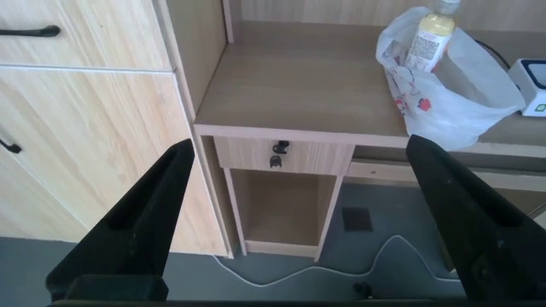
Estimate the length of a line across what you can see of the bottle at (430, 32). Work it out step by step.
Physical size ≈ 5.7 cm
Edges: (418, 28), (449, 39)
Size in pixels = √((449 − 418)² + (39 − 28)²) = 33 px
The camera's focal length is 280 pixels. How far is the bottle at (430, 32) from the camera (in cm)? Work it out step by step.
Distance = focal length × physical size ÷ size in pixels = 280 × 5.7 ÷ 33 = 48.4 cm
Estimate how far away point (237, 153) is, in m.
0.571
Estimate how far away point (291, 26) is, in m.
0.755
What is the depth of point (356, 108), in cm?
54.1
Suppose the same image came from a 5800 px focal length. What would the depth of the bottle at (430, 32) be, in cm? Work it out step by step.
Distance = focal length × physical size ÷ size in pixels = 5800 × 5.7 ÷ 33 = 1001.8 cm
